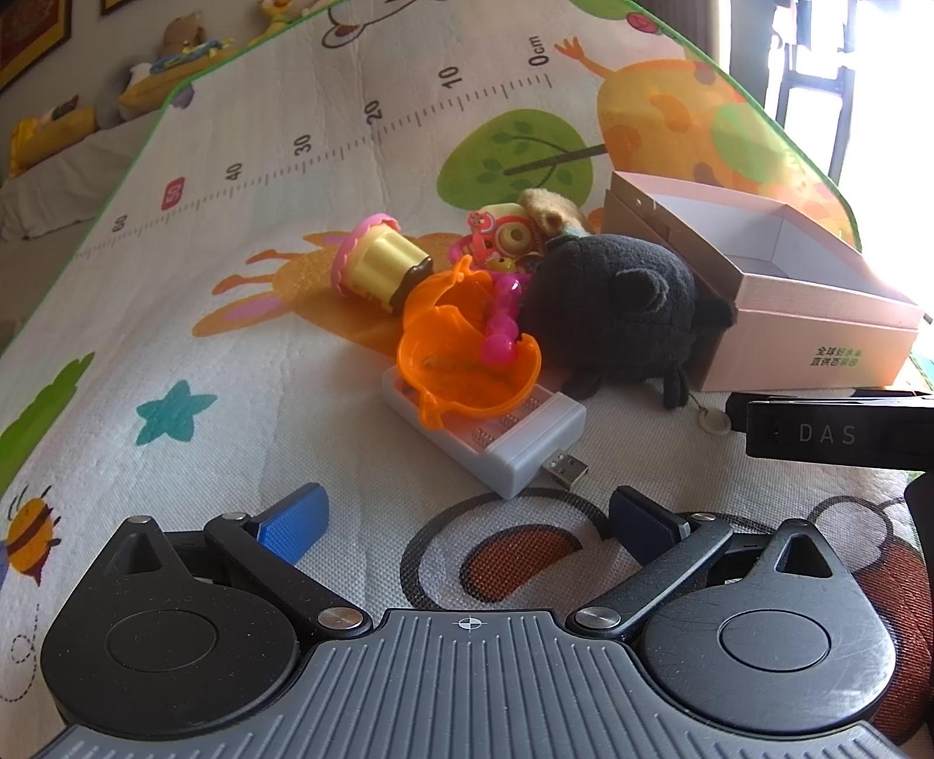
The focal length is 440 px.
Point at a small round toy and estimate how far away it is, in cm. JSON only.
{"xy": [377, 264], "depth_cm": 23.4}
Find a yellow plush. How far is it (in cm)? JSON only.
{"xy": [147, 96], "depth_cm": 78.1}
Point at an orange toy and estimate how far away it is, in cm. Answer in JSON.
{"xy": [439, 359], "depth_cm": 18.2}
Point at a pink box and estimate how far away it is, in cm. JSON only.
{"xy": [818, 320], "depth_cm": 17.4}
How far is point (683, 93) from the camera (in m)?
0.37
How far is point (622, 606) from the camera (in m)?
0.06
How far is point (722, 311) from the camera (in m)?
0.17
